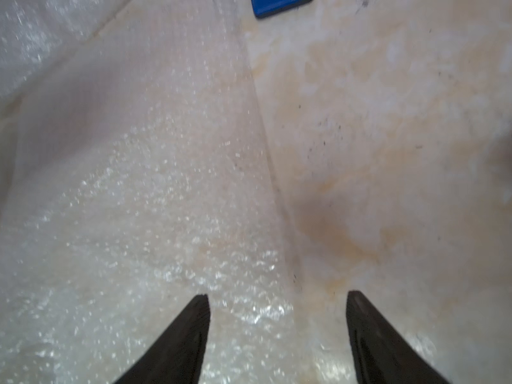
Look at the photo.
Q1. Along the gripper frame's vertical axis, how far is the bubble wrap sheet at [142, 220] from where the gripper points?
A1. down 3.2 cm

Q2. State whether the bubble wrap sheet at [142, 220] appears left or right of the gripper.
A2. left

